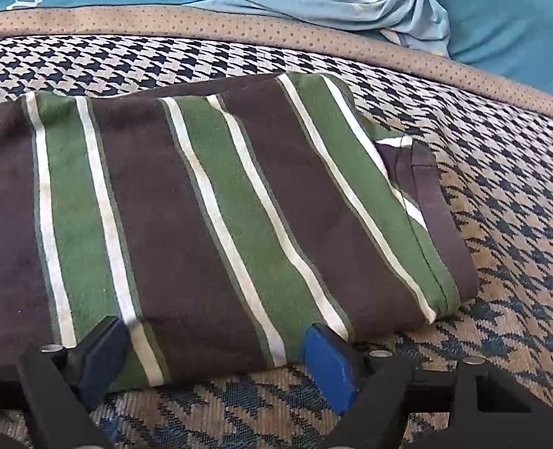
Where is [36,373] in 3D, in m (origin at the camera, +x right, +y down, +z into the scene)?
(-0.048, 0.031, 0.074)

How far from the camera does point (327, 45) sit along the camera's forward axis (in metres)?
0.376

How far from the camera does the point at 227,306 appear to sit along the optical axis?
0.160 meters

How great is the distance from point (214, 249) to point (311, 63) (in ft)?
0.789

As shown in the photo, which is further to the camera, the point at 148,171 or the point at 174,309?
the point at 148,171

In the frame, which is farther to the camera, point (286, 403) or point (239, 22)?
point (239, 22)

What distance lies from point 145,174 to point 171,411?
11.0 cm

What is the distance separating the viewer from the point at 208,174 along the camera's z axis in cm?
20.2

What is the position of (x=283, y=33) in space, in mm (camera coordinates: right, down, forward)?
(10, -175, 368)

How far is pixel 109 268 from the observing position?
15.8cm

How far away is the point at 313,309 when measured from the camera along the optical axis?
0.553ft

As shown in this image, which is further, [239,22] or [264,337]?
[239,22]

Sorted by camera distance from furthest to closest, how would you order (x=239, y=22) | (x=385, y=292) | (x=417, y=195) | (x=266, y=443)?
(x=239, y=22), (x=417, y=195), (x=385, y=292), (x=266, y=443)

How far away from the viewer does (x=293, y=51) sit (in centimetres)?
37.0

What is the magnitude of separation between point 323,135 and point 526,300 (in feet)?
0.487

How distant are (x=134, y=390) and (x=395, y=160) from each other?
0.180 metres

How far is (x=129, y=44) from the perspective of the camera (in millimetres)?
328

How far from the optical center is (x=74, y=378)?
77 millimetres

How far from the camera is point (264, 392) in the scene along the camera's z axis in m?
0.143

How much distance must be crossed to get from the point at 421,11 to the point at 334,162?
267mm

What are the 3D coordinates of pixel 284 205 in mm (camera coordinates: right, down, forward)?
(4, -9, 202)

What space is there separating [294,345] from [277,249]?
0.149 feet

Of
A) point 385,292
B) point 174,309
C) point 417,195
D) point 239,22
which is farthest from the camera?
point 239,22
